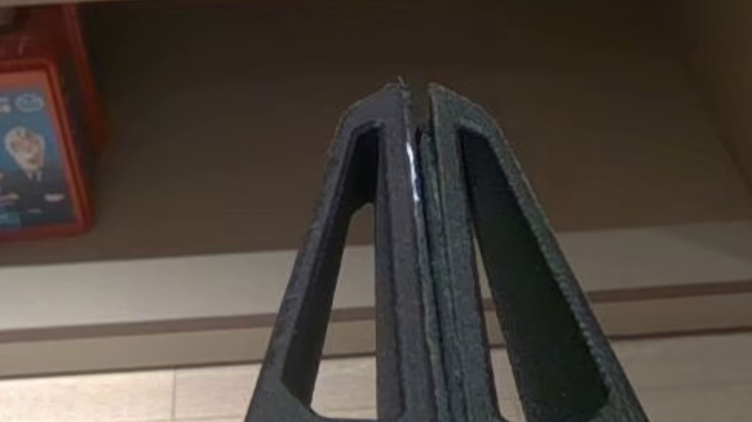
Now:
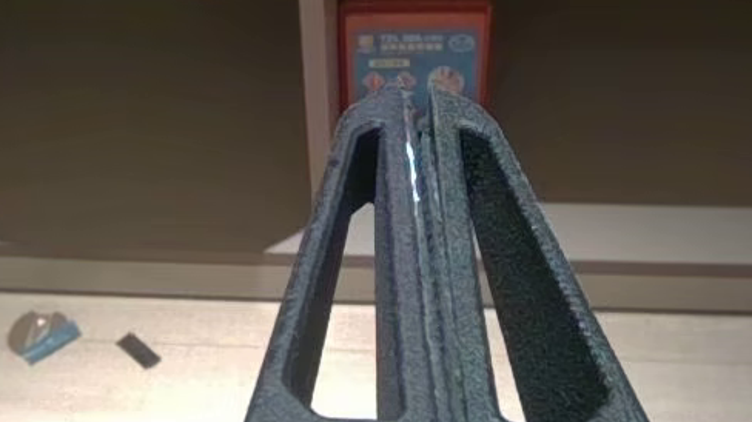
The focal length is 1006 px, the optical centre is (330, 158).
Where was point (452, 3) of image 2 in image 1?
[9, 63]
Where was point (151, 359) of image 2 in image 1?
out of view
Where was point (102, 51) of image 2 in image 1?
out of view
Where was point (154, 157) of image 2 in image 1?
out of view
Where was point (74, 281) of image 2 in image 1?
out of view
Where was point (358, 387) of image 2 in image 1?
out of view
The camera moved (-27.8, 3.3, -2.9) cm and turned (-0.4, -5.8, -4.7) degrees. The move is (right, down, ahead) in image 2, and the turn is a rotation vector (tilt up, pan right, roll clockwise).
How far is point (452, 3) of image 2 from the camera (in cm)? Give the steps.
In image 1: (9, 63)
Lens distortion: small
Corrected for the turn = (9, 63) rotated by (0.4, 5.8, 4.7) degrees = (127, 37)
Parallax in x = 127 - 452 = -325 px
Pixels from centre = 127 - 330 = -203 px
Depth = (focal length × move right - pixels from centre × move ahead) / parallax = (1006 × (-27.8) - (-203) × (-2.9)) / (-325) = (-27966.8 - 588.7) / (-325) = -28555.5 / (-325) = 87.9 cm
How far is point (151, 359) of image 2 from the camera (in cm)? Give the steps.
In image 1: out of view, so can't triangulate
Depth ≈ 92.8 cm
